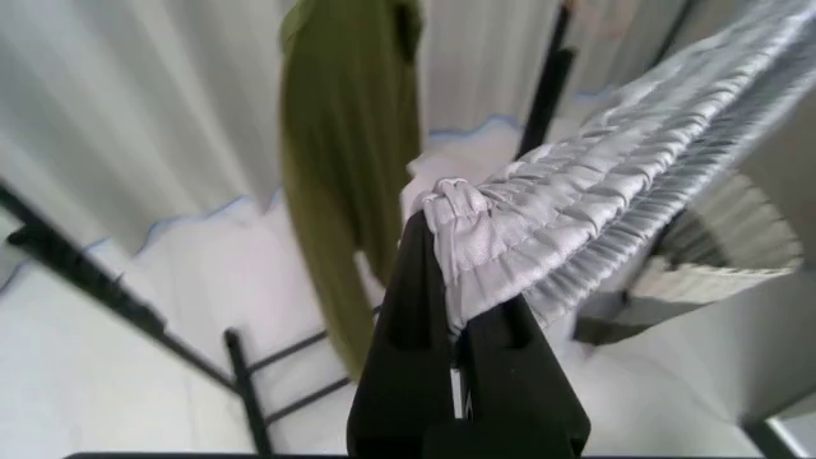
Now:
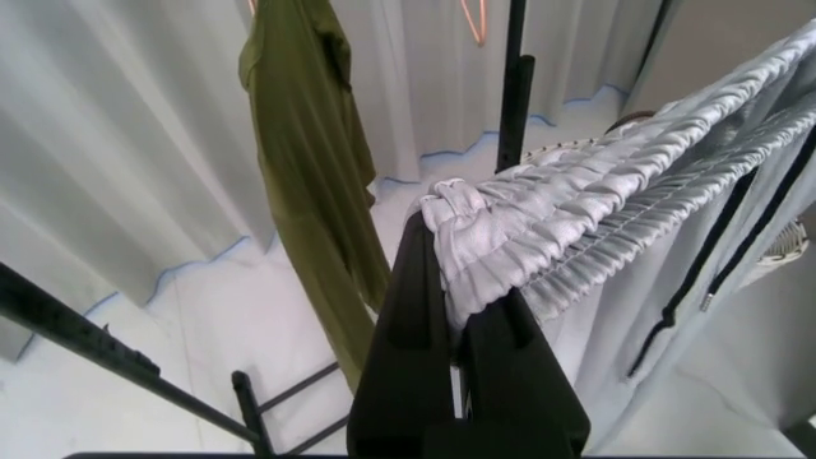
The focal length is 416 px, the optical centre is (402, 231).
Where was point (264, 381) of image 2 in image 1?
[256, 341]
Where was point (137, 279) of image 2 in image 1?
[128, 228]
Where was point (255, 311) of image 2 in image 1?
[250, 272]
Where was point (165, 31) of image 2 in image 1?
out of view
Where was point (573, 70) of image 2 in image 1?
[587, 64]
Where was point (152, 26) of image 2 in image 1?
out of view
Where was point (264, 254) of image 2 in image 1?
[262, 215]
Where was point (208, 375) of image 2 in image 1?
[199, 330]
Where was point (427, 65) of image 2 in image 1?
[448, 41]
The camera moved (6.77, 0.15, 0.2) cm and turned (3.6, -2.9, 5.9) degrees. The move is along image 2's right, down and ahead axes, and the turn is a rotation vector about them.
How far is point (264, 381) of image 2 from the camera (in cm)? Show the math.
In image 1: (256, 341)
Lens distortion: small
Without the rotation = (256, 341) rotated by (-3.6, 2.9, -5.9) degrees = (290, 381)
Parallax in x = 290 - 264 = 26 px
Pixels from centre = 290 - 402 = -112 px
Depth = (focal length * move right - pixels from centre * move ahead) / parallax = (416 * 6.77 - (-112) * 0.2) / 26 = (2816.32 - (-22.4)) / 26 = 2838.72 / 26 = 109.2 cm
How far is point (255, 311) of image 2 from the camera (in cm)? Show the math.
In image 1: (250, 272)
Lens distortion: small
Without the rotation = (250, 272) rotated by (-3.6, 2.9, -5.9) degrees = (278, 312)
Parallax in x = 278 - 255 = 23 px
Pixels from centre = 278 - 402 = -124 px
Depth = (focal length * move right - pixels from centre * move ahead) / parallax = (416 * 6.77 - (-124) * 0.2) / 23 = (2816.32 - (-24.8)) / 23 = 2841.12 / 23 = 123.5 cm
